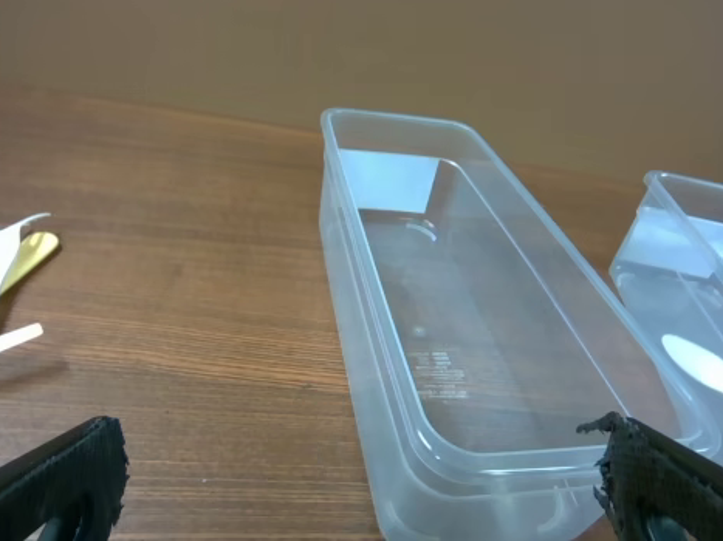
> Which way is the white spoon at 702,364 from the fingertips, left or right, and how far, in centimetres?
right 25.6 cm
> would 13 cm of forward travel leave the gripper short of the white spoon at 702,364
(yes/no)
yes
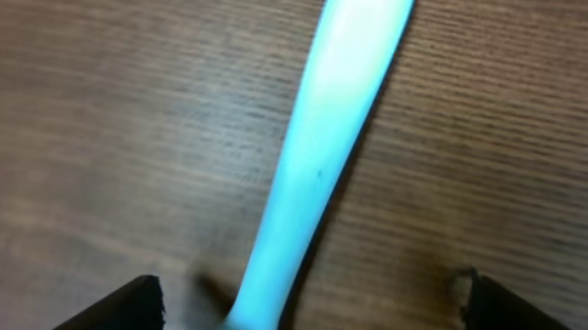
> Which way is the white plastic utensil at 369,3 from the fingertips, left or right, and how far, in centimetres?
right 1.4 cm
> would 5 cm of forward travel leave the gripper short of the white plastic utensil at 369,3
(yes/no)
no
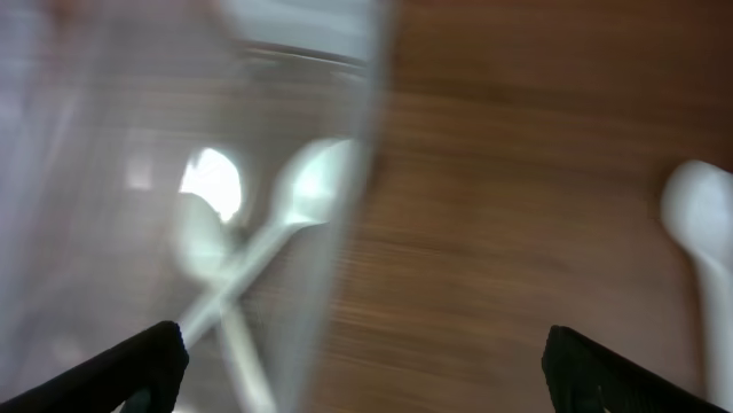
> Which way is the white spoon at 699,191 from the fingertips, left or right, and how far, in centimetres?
right 18.7 cm
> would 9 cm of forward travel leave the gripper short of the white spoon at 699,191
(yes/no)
yes
